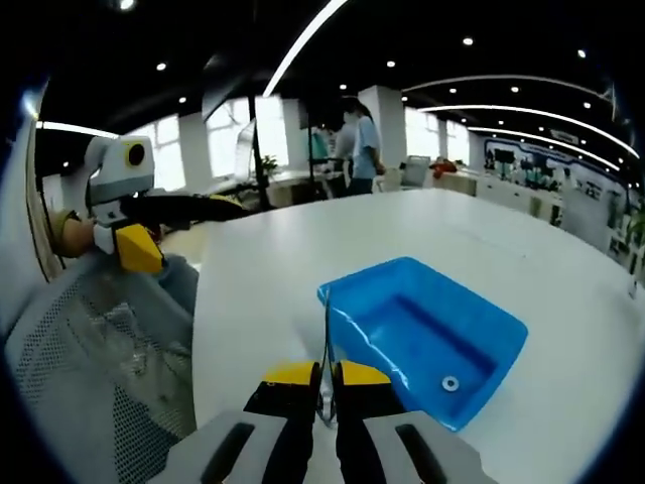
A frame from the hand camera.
1. What distance is pixel <433, 130> from the camera at?
About 451.0 centimeters.
2. What distance is pixel <376, 91> from the camera at?
About 290.6 centimeters.
3. What distance is pixel <368, 298> from the camera at?
About 22.9 centimeters.
4. What distance is pixel <433, 91> from the camera at?
About 307.8 centimeters.
5. What distance is pixel <355, 198> from the camera at?
About 81.9 centimeters.
